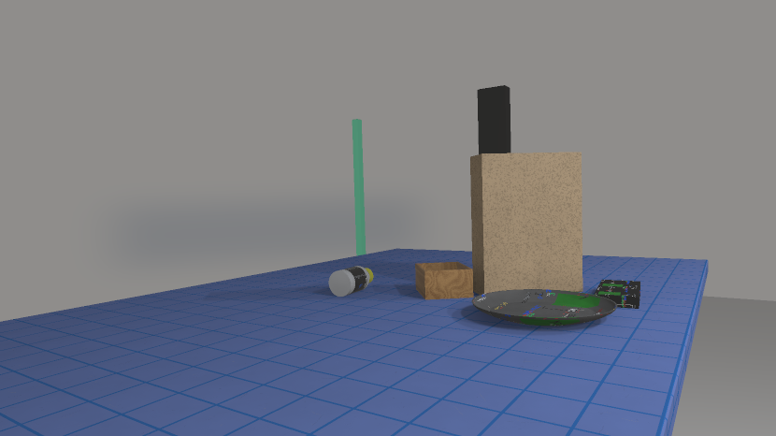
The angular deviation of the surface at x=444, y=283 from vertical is 0 deg.
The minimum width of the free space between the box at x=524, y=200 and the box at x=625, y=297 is 27 mm.
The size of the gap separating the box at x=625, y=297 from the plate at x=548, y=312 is 10 mm.
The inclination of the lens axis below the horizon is 2 deg.
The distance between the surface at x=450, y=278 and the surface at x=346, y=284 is 176 mm.
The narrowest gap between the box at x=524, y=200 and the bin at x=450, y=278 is 13 mm.
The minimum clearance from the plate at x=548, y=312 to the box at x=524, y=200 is 44 mm.
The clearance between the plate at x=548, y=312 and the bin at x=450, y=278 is 58 mm.
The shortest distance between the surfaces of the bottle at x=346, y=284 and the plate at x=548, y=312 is 224 mm.
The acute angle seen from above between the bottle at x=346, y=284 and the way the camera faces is 27 deg.
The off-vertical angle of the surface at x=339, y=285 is 0 deg.
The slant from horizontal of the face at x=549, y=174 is 90 deg.
